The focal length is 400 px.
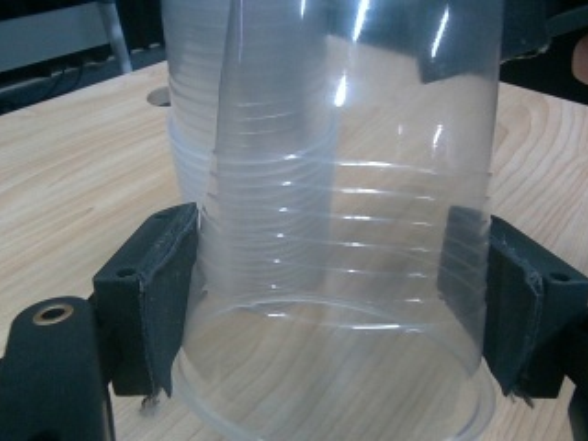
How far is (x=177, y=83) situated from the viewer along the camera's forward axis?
134 mm

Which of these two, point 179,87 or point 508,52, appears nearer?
point 508,52

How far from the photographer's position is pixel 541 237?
9.73 inches

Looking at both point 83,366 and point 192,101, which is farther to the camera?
point 192,101

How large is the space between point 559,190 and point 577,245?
0.190ft

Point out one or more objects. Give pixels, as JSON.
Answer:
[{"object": "single clear cup", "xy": [337, 304]}]

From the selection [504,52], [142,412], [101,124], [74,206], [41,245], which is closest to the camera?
[504,52]

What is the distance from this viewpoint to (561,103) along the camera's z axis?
0.388 m

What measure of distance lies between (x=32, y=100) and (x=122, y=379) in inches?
81.59

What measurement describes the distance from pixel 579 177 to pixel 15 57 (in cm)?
169.4

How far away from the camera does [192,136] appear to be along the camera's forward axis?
0.140 m

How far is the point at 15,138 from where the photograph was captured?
330 mm

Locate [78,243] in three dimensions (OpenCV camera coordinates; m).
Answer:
(-0.132, 0.014, 0.238)

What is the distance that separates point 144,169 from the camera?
0.297 m

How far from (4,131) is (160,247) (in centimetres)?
35.2

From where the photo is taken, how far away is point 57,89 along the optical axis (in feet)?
5.802

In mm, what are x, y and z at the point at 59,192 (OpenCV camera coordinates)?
(-166, -20, 277)

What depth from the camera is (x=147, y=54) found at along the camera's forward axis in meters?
2.141
